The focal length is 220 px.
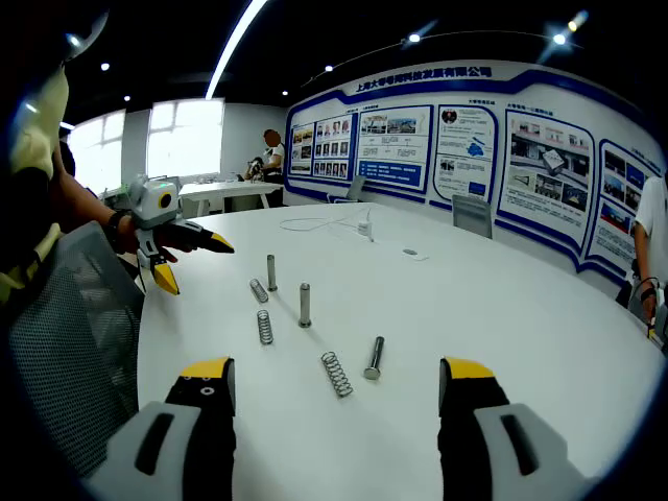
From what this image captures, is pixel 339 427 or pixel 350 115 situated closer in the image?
pixel 339 427

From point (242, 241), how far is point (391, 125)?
258.2 centimetres

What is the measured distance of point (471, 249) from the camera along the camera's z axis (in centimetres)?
64.7

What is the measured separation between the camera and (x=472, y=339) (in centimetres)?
25.2

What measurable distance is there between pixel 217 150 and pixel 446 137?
413.3 centimetres

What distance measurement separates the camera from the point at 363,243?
600mm

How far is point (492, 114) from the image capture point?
1375 millimetres

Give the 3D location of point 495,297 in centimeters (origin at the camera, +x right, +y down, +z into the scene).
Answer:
(32.1, 8.2, 36.0)

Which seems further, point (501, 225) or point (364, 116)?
point (364, 116)

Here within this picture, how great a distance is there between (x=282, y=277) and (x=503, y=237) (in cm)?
211.1

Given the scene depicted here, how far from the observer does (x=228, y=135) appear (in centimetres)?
365.6

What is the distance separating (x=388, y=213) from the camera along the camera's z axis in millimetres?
1073

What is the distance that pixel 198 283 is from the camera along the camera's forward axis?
33.1 centimetres

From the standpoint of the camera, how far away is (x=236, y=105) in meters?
3.496

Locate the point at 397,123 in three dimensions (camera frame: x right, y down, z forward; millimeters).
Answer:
(724, -1644, 2266)

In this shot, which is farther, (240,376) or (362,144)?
(362,144)

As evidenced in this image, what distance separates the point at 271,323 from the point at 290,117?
517.5 cm
